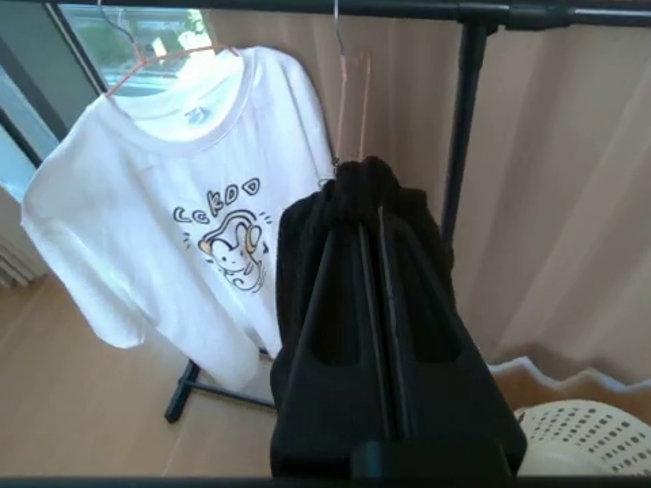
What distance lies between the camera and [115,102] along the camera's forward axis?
0.545m

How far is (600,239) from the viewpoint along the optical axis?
833mm

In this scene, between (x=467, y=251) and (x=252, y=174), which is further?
(x=467, y=251)

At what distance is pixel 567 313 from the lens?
1.063 metres

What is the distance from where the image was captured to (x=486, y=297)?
1.119 m

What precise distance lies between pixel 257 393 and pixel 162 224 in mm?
878

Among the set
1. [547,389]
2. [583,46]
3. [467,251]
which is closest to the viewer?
[583,46]

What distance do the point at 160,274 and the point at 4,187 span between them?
3.855 ft

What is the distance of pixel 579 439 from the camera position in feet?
3.664

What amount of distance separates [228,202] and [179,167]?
0.116 m

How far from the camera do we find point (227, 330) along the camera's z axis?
92.5 cm

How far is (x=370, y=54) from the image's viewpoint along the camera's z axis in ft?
2.137

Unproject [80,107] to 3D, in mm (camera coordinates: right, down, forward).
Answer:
(-663, -370, 1207)

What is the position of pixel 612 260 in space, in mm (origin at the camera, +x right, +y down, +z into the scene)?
(577, 34, 867)

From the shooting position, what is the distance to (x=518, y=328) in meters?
1.191

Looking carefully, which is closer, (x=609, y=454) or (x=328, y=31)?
(x=328, y=31)

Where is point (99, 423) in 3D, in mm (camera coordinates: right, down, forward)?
(-717, 571, 1410)

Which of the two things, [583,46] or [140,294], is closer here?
[583,46]

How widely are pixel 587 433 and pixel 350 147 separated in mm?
938

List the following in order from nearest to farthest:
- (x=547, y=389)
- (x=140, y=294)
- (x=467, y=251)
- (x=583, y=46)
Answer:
(x=583, y=46), (x=140, y=294), (x=467, y=251), (x=547, y=389)

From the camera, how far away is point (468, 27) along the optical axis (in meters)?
0.378

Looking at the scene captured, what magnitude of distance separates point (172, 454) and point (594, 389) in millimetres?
1285

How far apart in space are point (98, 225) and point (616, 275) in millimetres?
965
